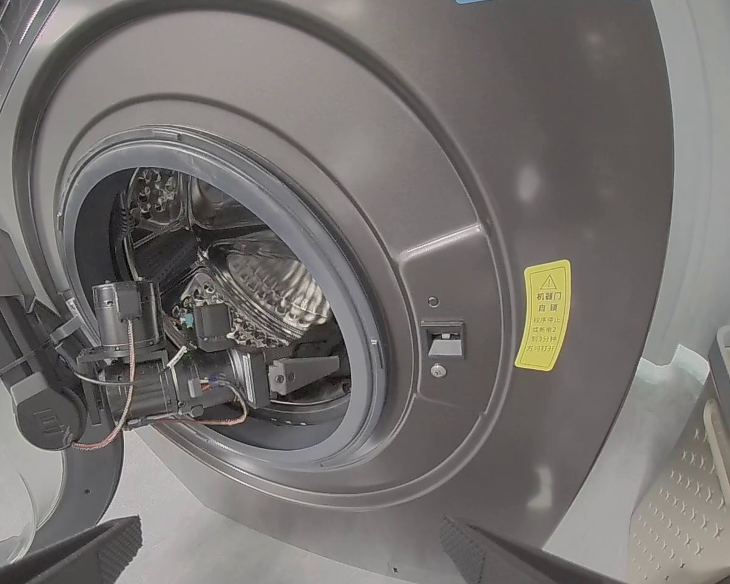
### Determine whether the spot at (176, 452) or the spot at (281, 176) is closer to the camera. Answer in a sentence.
The spot at (281, 176) is nearer the lens.

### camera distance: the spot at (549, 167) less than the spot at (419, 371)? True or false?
true

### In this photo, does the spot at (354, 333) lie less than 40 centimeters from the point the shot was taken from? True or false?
true

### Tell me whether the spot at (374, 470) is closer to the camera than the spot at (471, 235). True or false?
false

